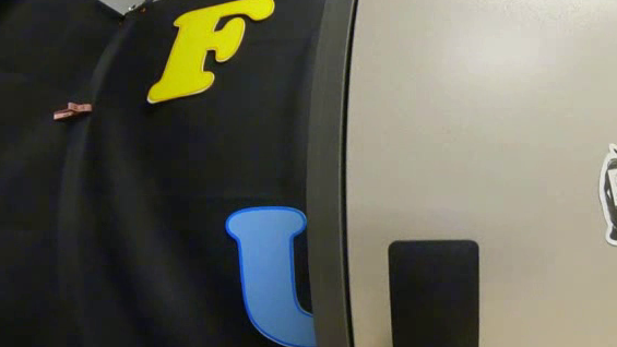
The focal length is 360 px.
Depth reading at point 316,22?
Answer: Estimated at 27.7 in.
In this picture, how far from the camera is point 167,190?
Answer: Estimated at 27.2 in.
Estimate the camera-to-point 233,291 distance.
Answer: That's 24.9 in.
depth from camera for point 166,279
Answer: I'd say 26.1 in.
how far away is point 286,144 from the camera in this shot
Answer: 25.6 in from the camera.
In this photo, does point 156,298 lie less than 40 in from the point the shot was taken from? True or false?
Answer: true
